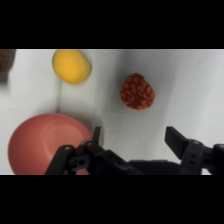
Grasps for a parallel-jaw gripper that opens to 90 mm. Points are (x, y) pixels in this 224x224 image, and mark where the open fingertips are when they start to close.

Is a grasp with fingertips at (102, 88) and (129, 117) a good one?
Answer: No

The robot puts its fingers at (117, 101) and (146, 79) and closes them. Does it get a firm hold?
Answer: Yes

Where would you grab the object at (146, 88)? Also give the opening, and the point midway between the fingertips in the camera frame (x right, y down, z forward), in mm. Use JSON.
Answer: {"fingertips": [[119, 105], [150, 81]], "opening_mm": 78, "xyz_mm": [45, -40, 246]}

